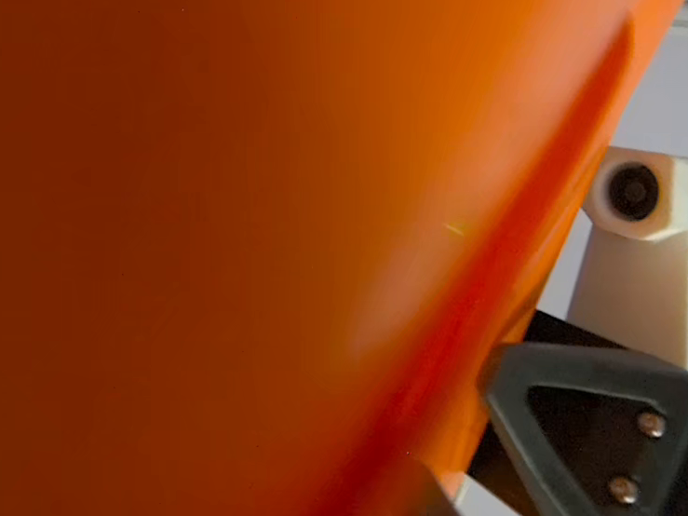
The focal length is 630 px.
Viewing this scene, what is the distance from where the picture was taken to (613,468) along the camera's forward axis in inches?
8.13

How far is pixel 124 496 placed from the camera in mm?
84

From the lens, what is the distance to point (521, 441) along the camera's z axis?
19.2 cm

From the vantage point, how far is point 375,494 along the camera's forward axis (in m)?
0.126

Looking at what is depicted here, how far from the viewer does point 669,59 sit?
0.616 meters

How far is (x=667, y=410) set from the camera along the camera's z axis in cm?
21.0
